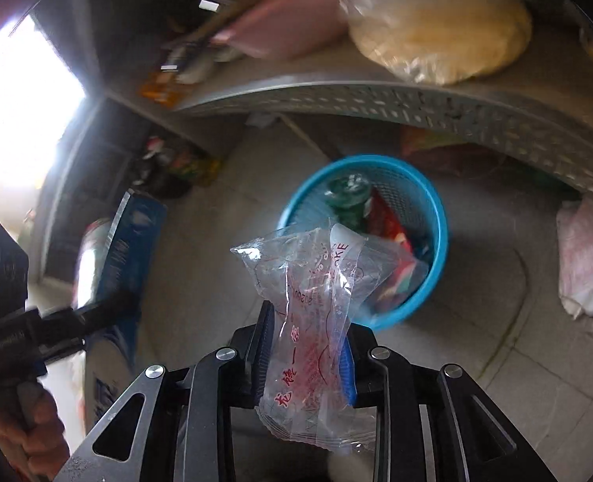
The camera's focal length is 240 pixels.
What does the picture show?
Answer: A black gripper holds a clear plastic wrapper with red printing above a round basket on a tiled floor.
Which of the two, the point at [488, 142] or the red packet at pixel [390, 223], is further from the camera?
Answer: red packet at pixel [390, 223]
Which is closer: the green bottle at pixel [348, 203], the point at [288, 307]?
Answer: point at [288, 307]
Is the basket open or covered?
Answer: Open
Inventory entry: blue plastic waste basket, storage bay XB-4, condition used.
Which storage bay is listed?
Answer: XB-4
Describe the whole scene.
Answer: A gripper holds a crumpled clear wrapper with red writing over a blue basket that already has a few items in it. The basket sits on a grey tiled floor below a metal shelf or counter edge with bagged goods on it. On the left are a blue package, part of a hand and a bright opening.
